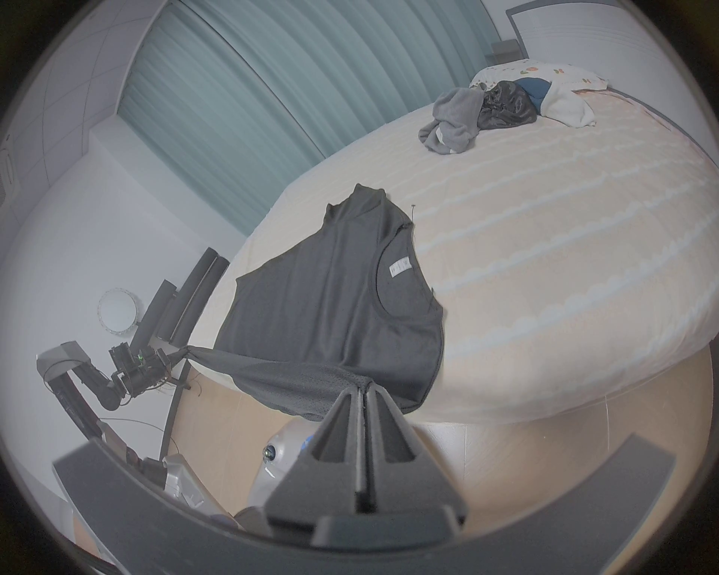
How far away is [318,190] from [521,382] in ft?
2.908

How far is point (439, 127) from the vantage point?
1.227 ft

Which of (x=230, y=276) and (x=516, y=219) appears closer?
(x=516, y=219)

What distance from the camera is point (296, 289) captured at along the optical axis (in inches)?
15.68

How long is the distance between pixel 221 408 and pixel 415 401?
59.55 inches

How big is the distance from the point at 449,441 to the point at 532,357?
1.503 ft

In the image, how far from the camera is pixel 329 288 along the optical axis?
0.335m

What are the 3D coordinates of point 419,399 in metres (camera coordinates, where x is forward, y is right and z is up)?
(0.168, 0.059, -0.109)

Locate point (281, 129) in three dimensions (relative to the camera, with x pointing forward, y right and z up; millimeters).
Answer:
(1316, -671, 1359)

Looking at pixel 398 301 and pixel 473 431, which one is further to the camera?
pixel 473 431

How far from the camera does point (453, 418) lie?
0.182 m

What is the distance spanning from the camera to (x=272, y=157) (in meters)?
1.541

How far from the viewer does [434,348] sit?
0.183m

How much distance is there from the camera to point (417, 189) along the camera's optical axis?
0.364 m

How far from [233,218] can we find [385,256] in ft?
8.937

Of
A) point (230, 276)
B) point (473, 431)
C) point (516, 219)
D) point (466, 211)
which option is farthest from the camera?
point (230, 276)

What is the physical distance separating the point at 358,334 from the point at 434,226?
199mm

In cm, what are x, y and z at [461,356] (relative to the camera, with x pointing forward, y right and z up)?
(16.8, 10.0, -6.7)

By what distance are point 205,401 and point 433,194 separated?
198.6 cm

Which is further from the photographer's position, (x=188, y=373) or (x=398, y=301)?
(x=188, y=373)

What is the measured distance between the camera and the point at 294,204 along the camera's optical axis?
864 mm

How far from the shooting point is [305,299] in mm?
361

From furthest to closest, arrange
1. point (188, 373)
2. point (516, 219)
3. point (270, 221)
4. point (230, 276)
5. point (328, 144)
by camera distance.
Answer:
point (188, 373)
point (328, 144)
point (270, 221)
point (230, 276)
point (516, 219)
